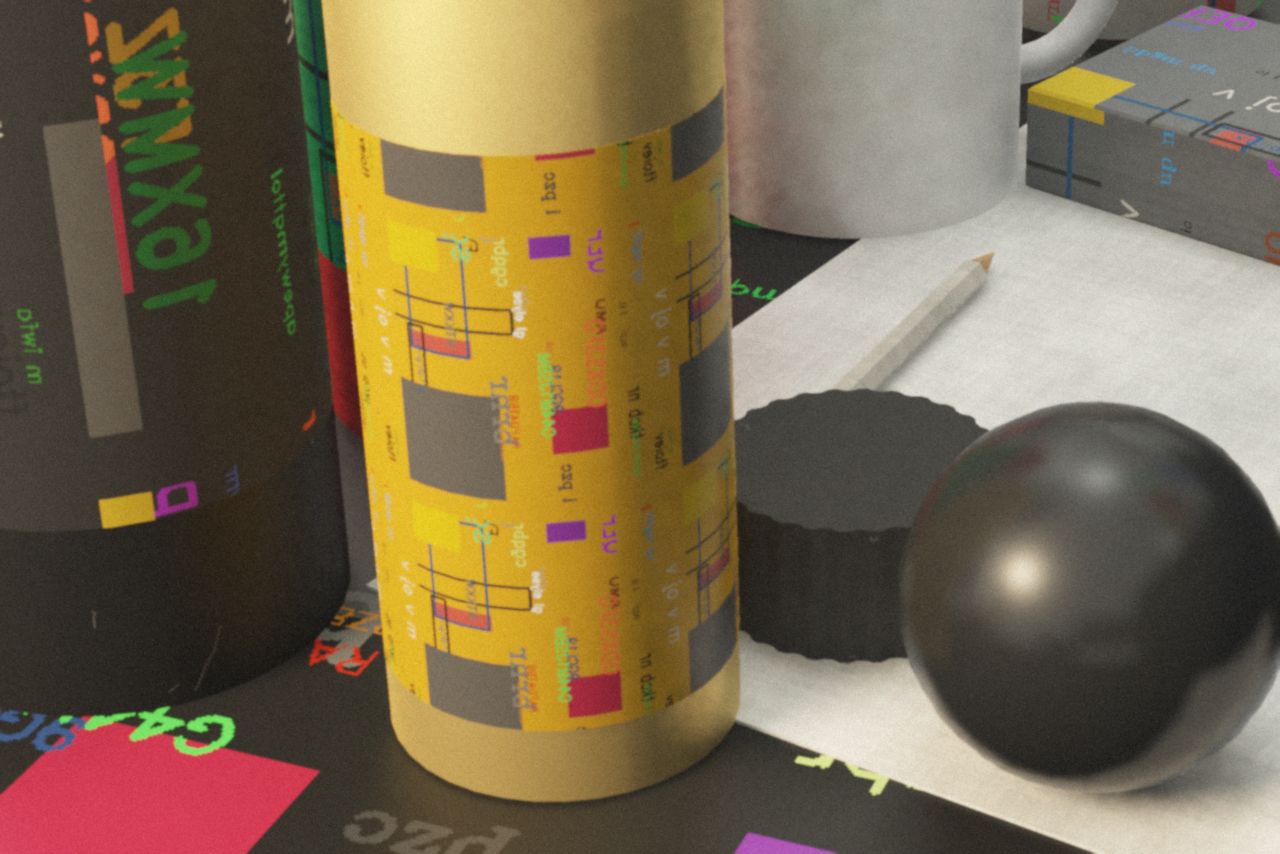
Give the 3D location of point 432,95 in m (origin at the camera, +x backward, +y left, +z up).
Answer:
(-0.432, 0.032, 0.051)

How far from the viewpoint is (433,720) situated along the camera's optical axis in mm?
495

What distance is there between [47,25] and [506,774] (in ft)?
0.490

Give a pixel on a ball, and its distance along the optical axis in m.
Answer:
(1093, 597), 0.449 m

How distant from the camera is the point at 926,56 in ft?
2.203

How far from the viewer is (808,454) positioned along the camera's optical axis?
21.23 inches

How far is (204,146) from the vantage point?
48.2 cm

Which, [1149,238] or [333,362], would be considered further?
[1149,238]

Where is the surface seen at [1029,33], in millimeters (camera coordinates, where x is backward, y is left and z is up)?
(-802, -111, 112)

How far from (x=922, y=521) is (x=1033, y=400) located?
14.6 cm

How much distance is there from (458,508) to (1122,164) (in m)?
0.278

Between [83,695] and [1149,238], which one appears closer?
[83,695]

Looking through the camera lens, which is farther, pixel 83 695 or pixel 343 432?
pixel 343 432

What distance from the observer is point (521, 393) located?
454 millimetres

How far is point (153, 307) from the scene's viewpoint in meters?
0.487

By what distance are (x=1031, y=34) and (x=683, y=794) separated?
370 mm

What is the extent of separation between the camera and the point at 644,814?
0.489m

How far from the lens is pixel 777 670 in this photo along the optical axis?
526 mm
